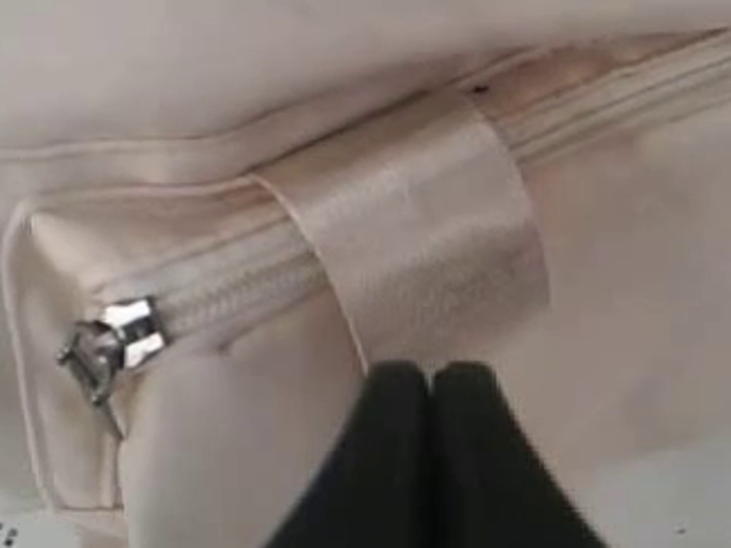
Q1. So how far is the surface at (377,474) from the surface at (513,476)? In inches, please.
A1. 0.4 in

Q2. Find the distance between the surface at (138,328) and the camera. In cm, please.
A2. 14.6 cm

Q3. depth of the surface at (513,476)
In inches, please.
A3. 3.7 in

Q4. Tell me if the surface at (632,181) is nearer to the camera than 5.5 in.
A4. No

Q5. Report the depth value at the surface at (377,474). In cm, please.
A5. 9.3 cm

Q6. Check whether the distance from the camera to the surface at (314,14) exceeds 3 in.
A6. Yes

